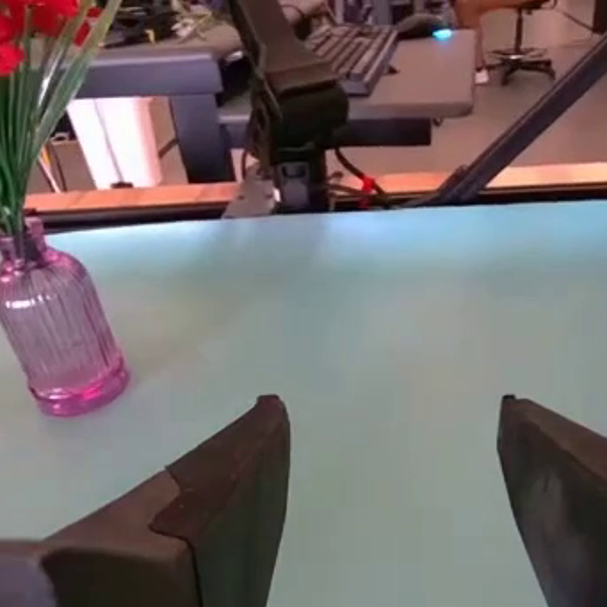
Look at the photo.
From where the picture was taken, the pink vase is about thirty-six centimetres away.
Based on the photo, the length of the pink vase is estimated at twelve centimetres.
